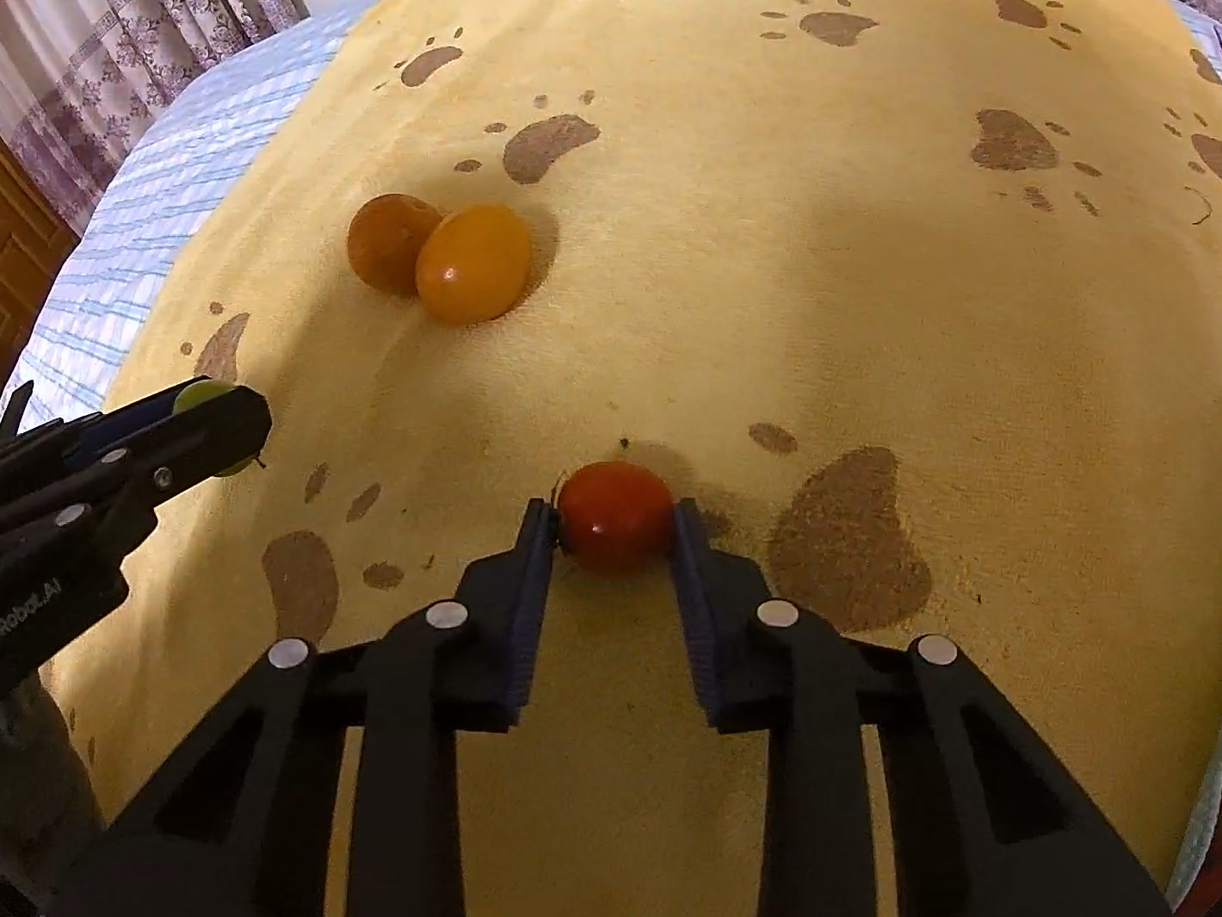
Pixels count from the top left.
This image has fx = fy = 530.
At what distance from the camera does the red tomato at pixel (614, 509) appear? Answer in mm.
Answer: Relative to the camera, the red tomato at pixel (614, 509) sits at a depth of 111 millimeters.
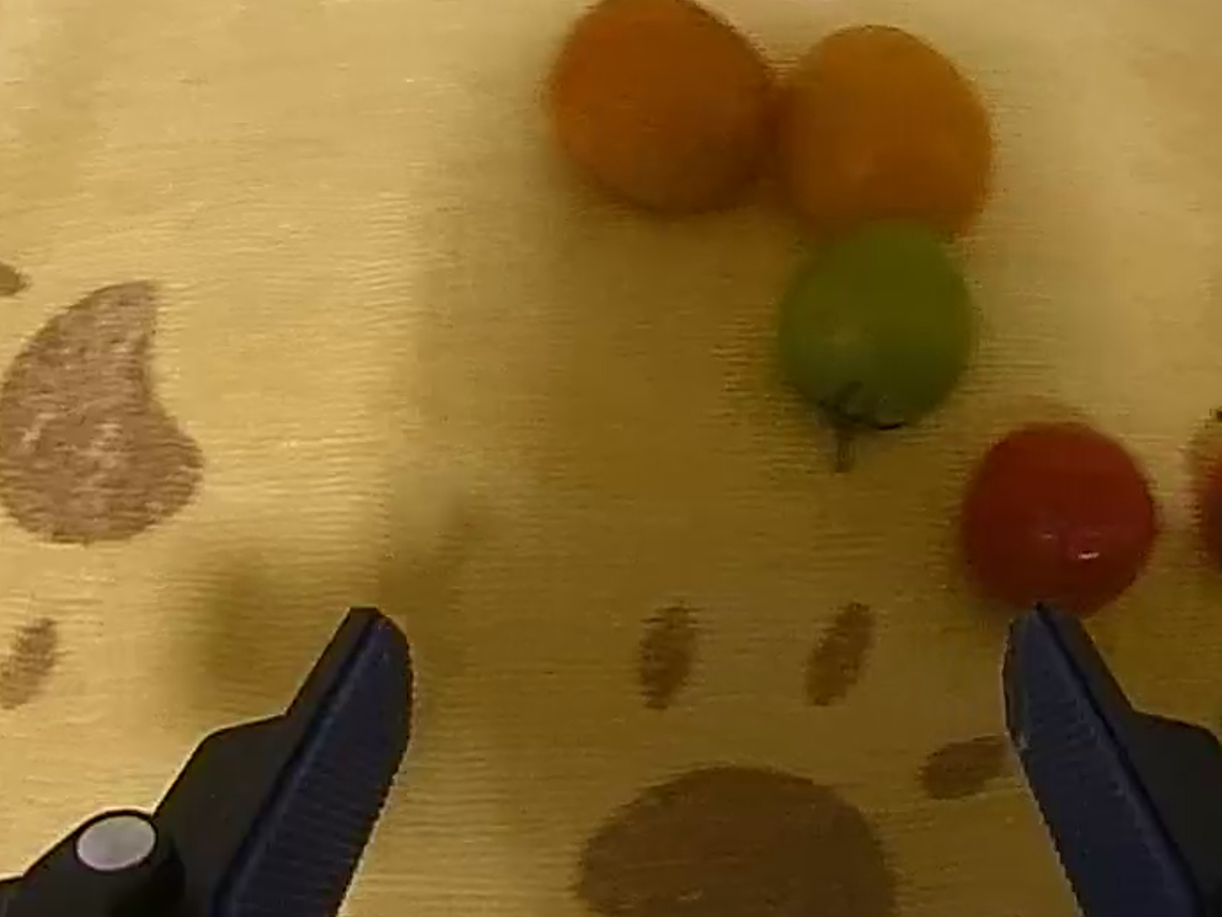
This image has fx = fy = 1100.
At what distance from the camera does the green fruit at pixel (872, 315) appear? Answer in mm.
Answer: Relative to the camera, the green fruit at pixel (872, 315) sits at a depth of 151 millimeters.
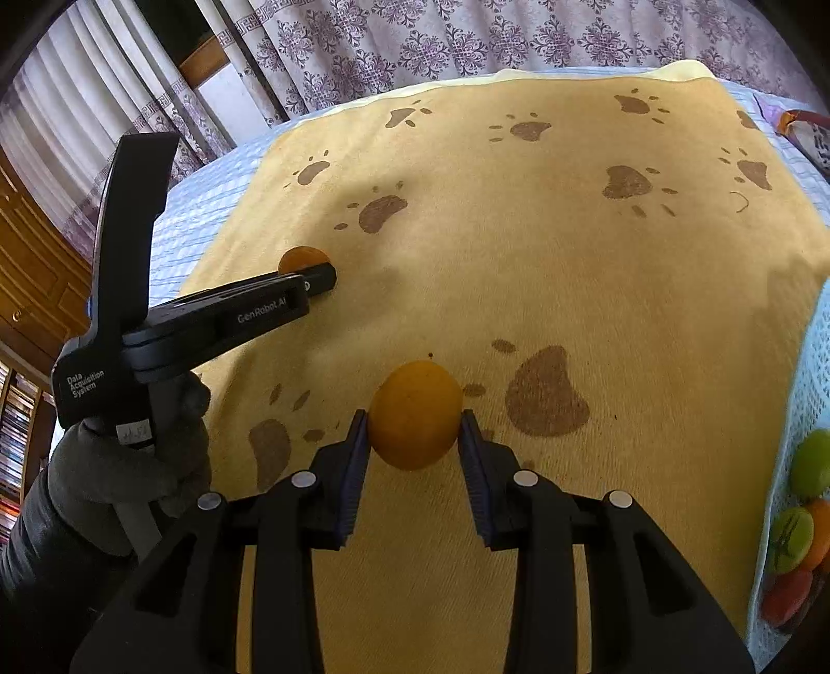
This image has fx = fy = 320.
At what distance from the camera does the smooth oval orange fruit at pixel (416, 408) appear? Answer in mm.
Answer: Relative to the camera, the smooth oval orange fruit at pixel (416, 408) sits at a depth of 109 millimeters.
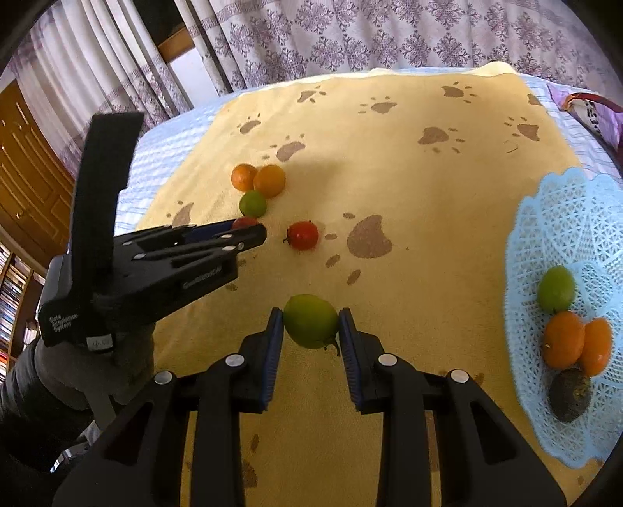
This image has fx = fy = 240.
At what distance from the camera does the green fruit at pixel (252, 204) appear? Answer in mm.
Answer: Relative to the camera, the green fruit at pixel (252, 204) sits at a depth of 237 millimeters.
